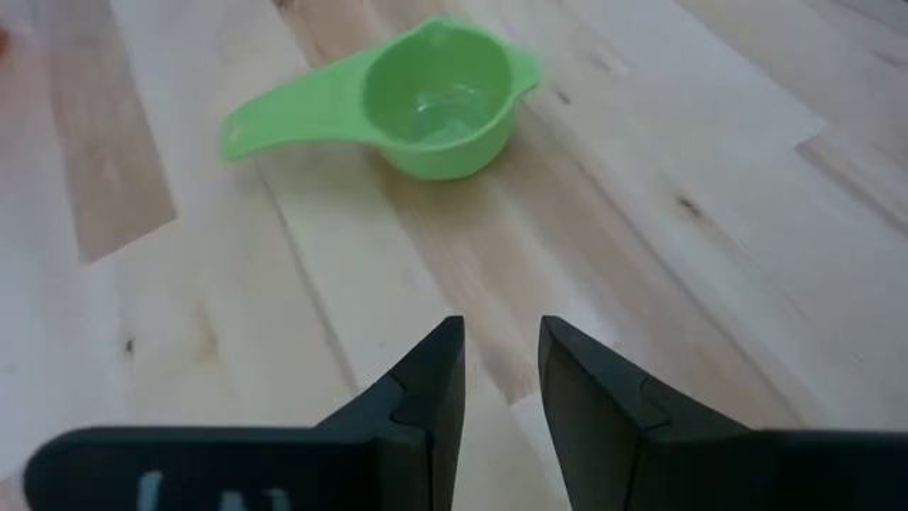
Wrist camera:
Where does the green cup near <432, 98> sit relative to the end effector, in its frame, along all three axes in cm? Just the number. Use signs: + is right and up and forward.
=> [-2.4, 5.1, 12.6]
